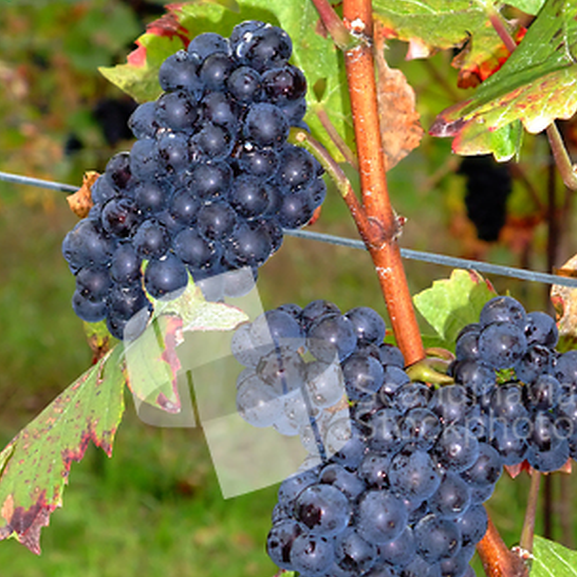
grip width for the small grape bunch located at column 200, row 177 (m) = 0.053
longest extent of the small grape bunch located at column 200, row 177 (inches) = 3.8
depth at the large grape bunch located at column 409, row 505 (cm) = 41.7
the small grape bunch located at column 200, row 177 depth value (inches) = 16.5
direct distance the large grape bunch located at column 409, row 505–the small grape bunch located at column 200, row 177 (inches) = 4.4
